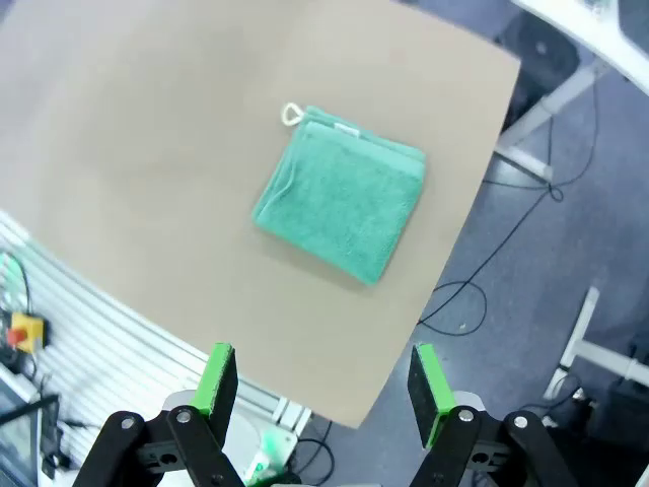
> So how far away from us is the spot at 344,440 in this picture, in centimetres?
134.2 cm.
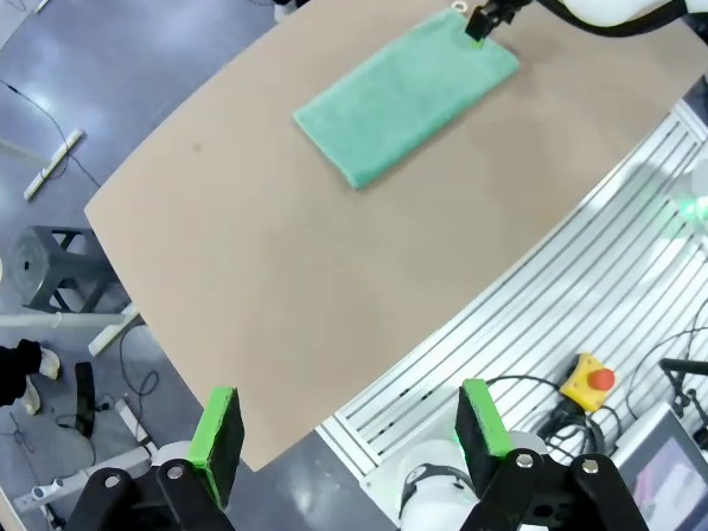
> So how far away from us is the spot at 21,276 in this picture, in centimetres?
131.5 cm.
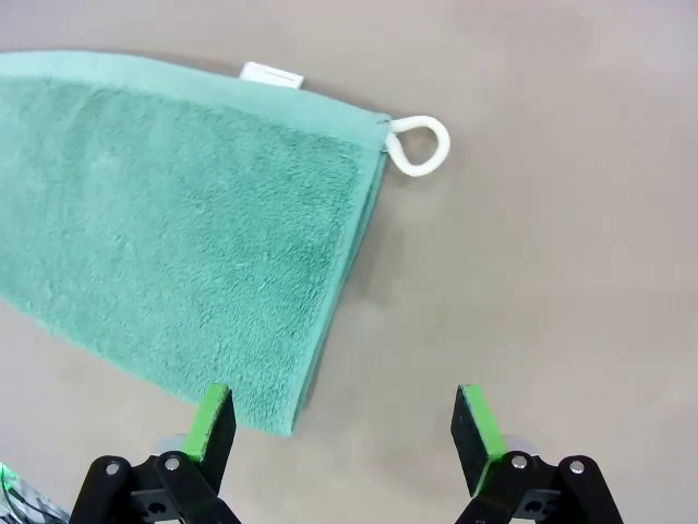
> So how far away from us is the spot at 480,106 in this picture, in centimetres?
16.9 cm.
